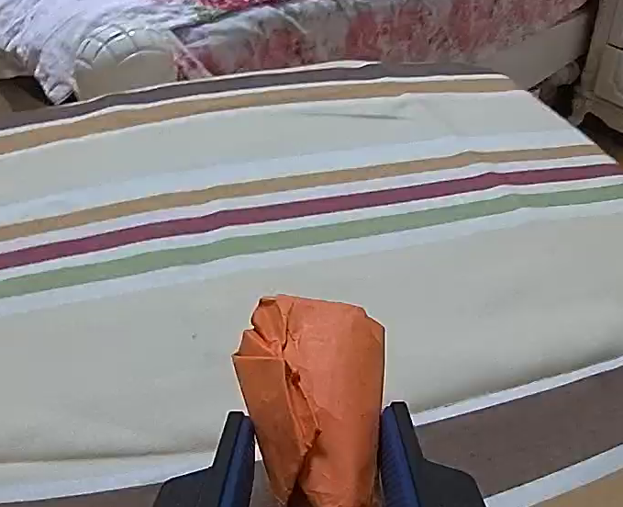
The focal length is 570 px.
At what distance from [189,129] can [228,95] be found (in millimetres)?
48

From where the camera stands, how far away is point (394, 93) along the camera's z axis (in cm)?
35.3

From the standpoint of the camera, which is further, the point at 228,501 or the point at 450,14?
the point at 450,14

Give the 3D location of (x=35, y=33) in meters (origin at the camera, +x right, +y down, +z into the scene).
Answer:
(-0.285, -0.232, 0.504)

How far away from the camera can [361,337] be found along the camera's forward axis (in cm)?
12.6

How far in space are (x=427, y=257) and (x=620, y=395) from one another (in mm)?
98

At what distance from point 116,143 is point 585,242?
0.251 metres

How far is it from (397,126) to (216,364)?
0.190 metres

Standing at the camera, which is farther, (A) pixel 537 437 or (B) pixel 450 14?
(B) pixel 450 14

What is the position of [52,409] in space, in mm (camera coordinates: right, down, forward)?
(-88, 51, 171)

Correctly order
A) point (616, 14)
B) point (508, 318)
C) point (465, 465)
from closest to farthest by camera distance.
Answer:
point (465, 465), point (508, 318), point (616, 14)

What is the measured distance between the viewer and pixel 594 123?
177.9 centimetres

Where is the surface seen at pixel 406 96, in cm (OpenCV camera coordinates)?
(6.1, -10.1, 35.0)

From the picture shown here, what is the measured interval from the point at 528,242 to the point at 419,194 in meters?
0.058

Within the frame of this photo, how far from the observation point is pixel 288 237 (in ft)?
0.792

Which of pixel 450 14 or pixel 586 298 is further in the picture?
pixel 450 14

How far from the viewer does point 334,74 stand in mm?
376

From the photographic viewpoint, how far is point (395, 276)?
8.83 inches

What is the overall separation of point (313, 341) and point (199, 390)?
7.3cm

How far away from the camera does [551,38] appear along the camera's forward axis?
1342mm

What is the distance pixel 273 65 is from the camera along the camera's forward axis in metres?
0.628

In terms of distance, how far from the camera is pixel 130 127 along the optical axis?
1.039 ft

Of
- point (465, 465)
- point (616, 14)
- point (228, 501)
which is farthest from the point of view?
point (616, 14)
